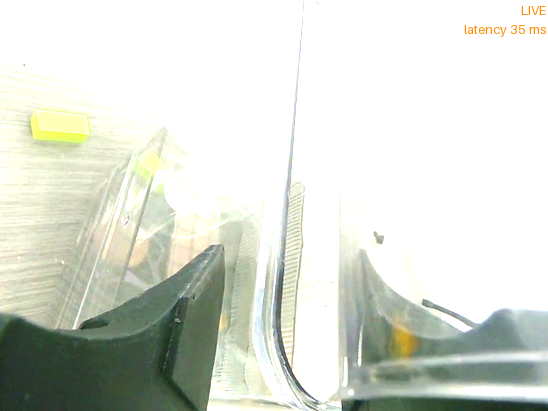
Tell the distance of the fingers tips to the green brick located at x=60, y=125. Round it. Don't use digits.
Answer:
Thirty-six centimetres.
